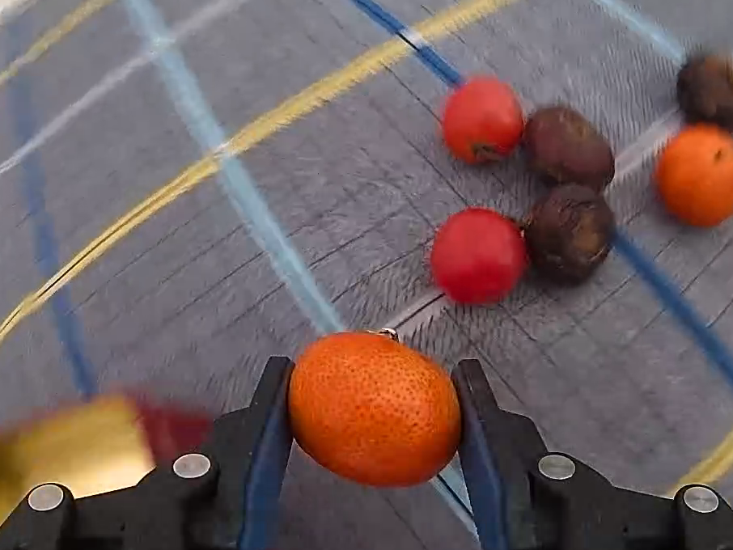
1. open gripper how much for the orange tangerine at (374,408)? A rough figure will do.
0.03 meters, roughly.
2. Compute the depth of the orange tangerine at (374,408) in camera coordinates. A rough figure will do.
0.09 meters or so.
